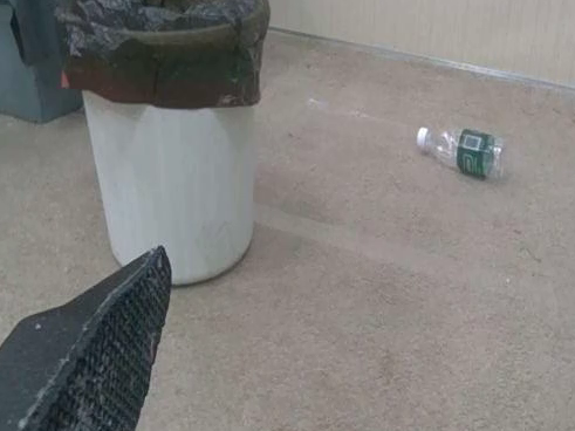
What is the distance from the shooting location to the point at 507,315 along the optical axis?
28.65 inches

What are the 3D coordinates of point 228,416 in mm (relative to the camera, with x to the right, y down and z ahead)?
(-60, 160, 605)

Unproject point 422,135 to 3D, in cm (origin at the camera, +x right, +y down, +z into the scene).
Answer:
(26.6, -11.8, 110.7)

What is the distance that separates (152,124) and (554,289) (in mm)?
563

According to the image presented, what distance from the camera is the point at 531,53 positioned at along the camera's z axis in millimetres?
1455

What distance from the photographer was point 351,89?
53.63 inches

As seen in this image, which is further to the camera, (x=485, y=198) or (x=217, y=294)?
(x=485, y=198)

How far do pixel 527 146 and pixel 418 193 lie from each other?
0.33 m

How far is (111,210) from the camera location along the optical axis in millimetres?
779

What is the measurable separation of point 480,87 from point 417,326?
851 millimetres

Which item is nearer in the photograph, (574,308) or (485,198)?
(574,308)

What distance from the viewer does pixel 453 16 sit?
59.31 inches

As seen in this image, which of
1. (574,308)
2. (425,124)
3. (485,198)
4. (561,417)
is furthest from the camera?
(425,124)

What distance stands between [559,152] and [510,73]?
16.10 inches

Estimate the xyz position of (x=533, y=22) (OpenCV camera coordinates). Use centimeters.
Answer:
(63.8, -37.5, 142.8)

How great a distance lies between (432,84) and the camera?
139.9 cm

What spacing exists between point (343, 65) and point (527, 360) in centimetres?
94.5

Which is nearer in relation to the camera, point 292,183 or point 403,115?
point 292,183

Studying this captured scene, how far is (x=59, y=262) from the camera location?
81.8cm

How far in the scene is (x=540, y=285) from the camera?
2.567ft

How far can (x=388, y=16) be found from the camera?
1580 millimetres

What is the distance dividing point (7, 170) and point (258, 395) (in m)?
0.61

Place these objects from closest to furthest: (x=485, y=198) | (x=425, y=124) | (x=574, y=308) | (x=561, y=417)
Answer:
(x=561, y=417) < (x=574, y=308) < (x=485, y=198) < (x=425, y=124)
